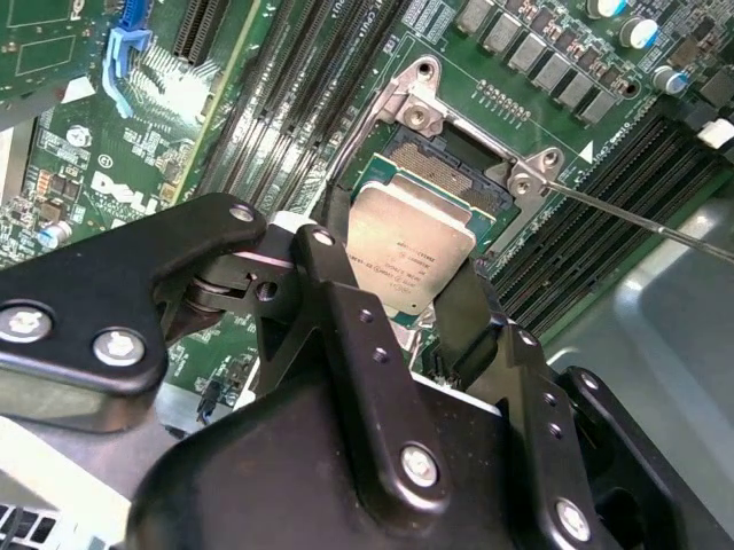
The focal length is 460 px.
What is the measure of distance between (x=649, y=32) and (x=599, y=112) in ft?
0.082

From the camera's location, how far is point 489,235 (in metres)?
0.181

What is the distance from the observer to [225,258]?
0.097m

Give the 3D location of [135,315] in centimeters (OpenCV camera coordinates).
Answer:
(-3.3, 0.6, 6.6)

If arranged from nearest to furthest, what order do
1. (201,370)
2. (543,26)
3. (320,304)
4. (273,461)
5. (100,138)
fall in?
(273,461), (320,304), (543,26), (100,138), (201,370)

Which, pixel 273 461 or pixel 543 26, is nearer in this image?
pixel 273 461

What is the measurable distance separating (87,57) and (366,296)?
0.108 meters

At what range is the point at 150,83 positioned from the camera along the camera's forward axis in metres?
0.152

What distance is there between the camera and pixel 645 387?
0.538ft

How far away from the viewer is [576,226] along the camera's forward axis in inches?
6.95

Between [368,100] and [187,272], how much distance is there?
9.5 centimetres

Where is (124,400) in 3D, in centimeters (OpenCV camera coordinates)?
(-3.0, 1.6, 5.7)

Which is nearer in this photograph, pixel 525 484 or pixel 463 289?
pixel 525 484

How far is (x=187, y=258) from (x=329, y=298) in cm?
2.7

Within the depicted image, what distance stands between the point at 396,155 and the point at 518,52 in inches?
1.97

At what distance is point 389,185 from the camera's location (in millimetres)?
139

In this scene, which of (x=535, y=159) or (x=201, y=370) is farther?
(x=201, y=370)

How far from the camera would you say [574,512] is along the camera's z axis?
0.224 ft

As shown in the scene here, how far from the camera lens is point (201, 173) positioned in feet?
0.518

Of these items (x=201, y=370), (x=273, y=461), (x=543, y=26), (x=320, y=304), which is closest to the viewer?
(x=273, y=461)

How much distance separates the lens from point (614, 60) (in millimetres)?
145

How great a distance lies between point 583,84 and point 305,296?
4.54 inches

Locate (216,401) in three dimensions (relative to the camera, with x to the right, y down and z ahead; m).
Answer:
(-0.075, 0.065, 0.228)
